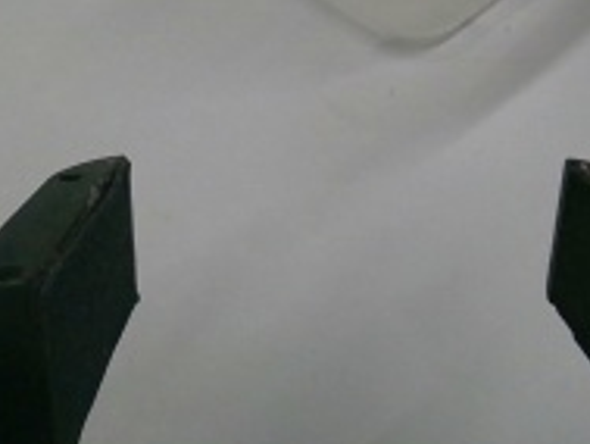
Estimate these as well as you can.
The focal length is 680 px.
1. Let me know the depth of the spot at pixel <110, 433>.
156 mm
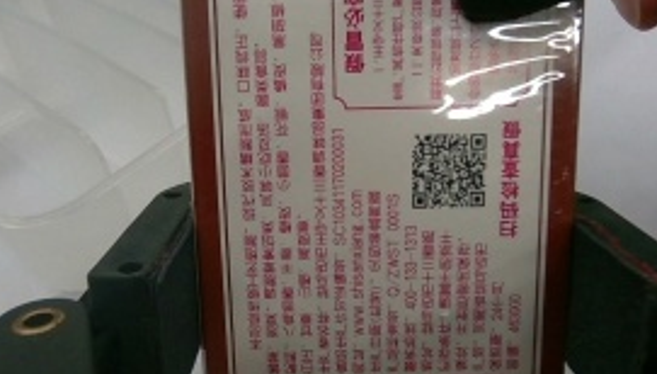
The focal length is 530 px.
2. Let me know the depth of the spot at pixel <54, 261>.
171 mm
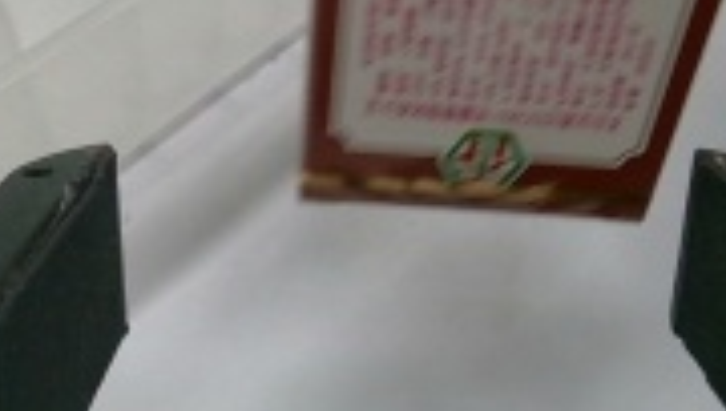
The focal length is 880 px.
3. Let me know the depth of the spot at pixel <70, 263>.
77 mm
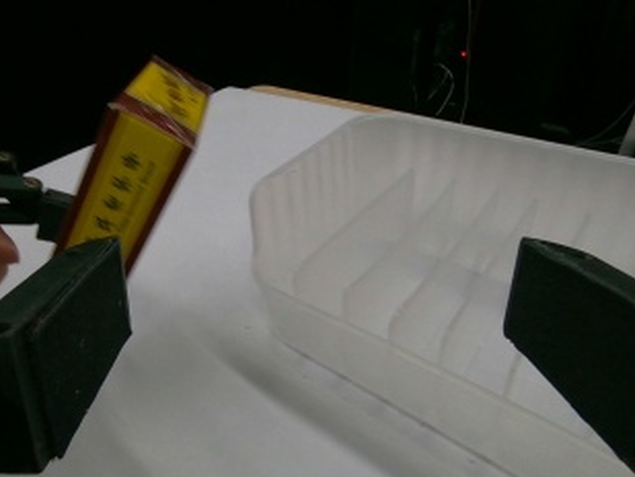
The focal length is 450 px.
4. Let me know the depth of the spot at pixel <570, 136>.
1825 mm
